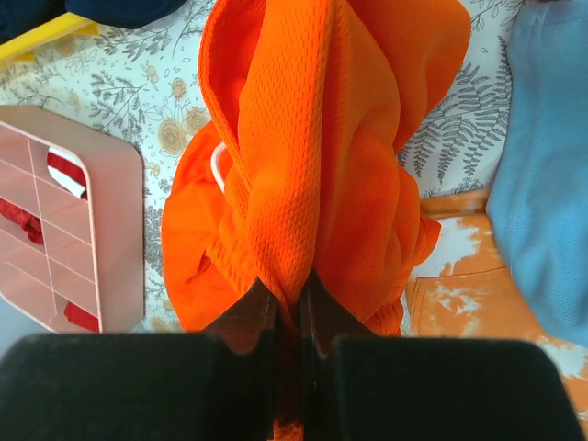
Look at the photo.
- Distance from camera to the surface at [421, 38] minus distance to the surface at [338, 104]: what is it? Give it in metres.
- About 0.063 metres
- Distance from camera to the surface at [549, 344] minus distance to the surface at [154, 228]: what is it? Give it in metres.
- About -0.187 metres
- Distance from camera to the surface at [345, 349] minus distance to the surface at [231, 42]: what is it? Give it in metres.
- About -0.100 metres
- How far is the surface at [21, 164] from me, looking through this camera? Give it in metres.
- About 0.439 metres
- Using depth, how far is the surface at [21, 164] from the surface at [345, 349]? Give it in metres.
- About 0.536 metres
